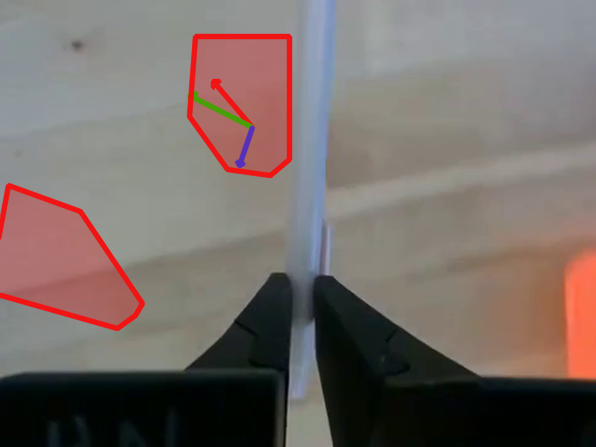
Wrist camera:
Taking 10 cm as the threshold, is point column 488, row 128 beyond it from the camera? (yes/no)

Yes.

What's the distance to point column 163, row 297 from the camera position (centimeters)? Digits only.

17

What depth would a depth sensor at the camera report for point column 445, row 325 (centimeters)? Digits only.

19

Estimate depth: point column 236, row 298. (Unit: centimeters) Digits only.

17

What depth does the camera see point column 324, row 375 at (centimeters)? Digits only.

9

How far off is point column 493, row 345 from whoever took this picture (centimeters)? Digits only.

19

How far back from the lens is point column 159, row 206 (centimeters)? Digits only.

17

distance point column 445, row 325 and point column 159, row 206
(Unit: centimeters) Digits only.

14

